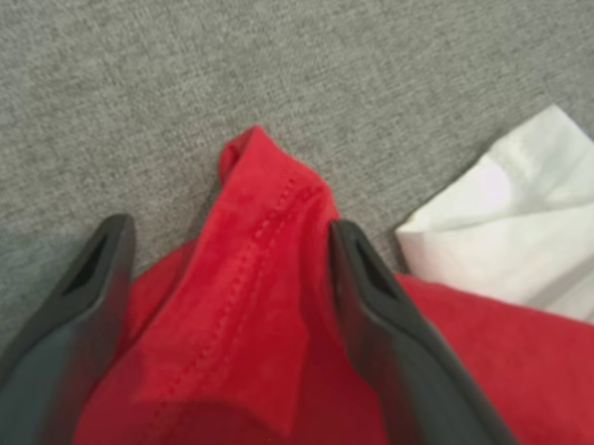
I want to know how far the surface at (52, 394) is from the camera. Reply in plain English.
The range from the camera to the surface at (52, 394) is 0.062 meters.
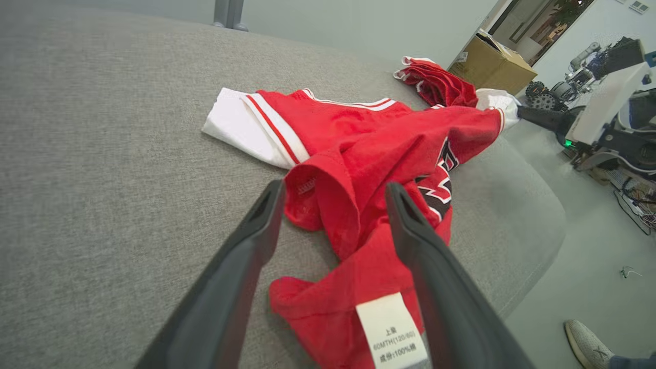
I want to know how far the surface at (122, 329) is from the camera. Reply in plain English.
The range from the camera to the surface at (122, 329) is 0.112 meters.
